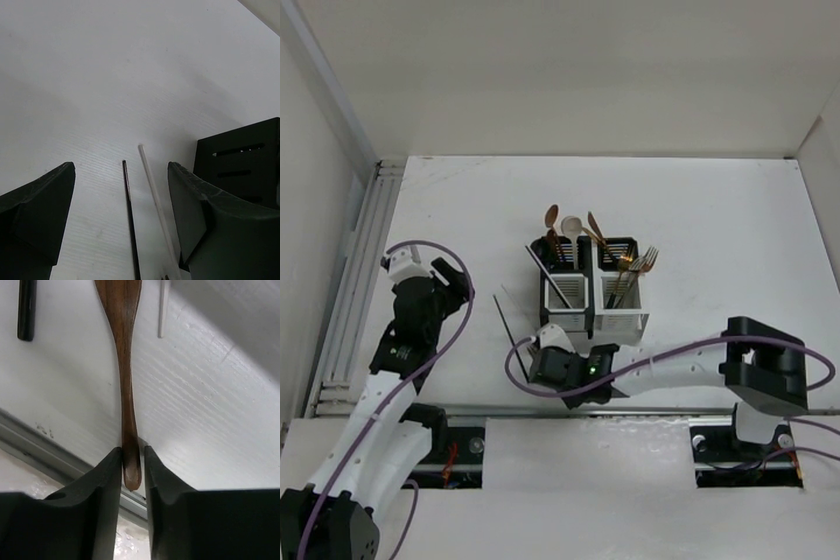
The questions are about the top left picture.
(1) Along the tool's pointing axis, how far past the tip is the pale chopstick located at [155, 194]?
Solution: Only counting the approach direction, the pale chopstick located at [155, 194] is forward of the fingertip plane by 2.3 inches.
(2) Must the jaws be moved left so they line up with the black caddy located at [245, 165]? Reply YES or NO.
Solution: NO
(3) Lateral offset, tool tip to the pale chopstick located at [155, 194]?
Solution: Taken left-right from the claw, the pale chopstick located at [155, 194] is located 1.7 inches right.
(4) depth of the black caddy located at [245, 165]
Solution: The range from the camera to the black caddy located at [245, 165] is 10.6 inches.
